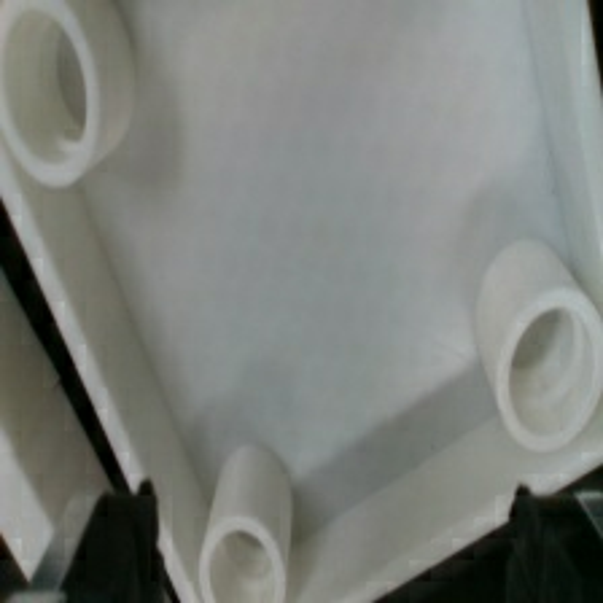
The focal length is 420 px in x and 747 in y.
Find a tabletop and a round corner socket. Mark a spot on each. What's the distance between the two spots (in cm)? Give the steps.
Tabletop: pixel (324, 243), depth ~ 16.2 cm
Round corner socket: pixel (249, 512), depth ~ 16.9 cm
Difference across the image ~ 6.7 cm
Depth difference = 16.9 - 16.2 = 0.7 cm
Total distance = sqrt(difference across the image**2 + depth difference**2) = sqrt(6.7**2 + 0.7**2) = 6.7 cm
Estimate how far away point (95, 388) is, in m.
0.149
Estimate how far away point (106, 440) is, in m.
0.178
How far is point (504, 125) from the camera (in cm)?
14.8
